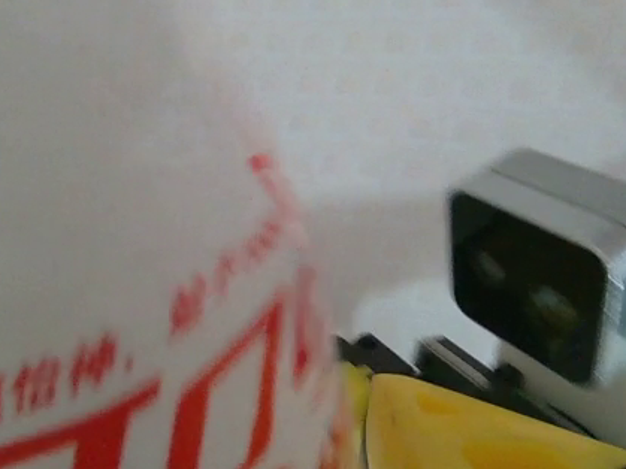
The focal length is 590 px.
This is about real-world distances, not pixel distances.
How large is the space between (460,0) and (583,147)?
0.208 metres

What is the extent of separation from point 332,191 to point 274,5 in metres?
0.246

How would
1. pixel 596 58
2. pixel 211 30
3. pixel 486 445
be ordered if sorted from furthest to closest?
pixel 211 30
pixel 596 58
pixel 486 445

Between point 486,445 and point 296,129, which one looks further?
point 296,129

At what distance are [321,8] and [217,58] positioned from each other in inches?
5.98

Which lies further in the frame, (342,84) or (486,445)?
(342,84)

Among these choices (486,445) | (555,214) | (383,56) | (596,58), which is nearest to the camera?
(486,445)

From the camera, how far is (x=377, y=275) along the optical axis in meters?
0.743

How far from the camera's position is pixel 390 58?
69.7cm

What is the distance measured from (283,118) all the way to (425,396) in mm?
685

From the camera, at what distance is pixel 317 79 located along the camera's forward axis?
72.6cm

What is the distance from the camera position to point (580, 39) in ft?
2.093

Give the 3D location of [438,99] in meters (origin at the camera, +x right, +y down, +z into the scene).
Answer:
(0.143, -0.156, 0.690)

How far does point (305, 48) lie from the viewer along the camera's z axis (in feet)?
2.375

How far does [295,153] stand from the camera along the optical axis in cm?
74.9

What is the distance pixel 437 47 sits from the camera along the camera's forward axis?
68.0cm

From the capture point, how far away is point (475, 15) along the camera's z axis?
2.175 feet

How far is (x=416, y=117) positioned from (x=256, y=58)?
0.216 metres

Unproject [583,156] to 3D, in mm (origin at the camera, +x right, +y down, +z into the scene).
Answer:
(289, -85, 658)

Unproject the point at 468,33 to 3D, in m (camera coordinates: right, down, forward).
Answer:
(0.172, -0.225, 0.668)

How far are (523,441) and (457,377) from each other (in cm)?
10.3

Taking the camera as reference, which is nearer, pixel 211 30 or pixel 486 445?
pixel 486 445

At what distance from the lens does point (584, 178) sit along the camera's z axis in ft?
0.437
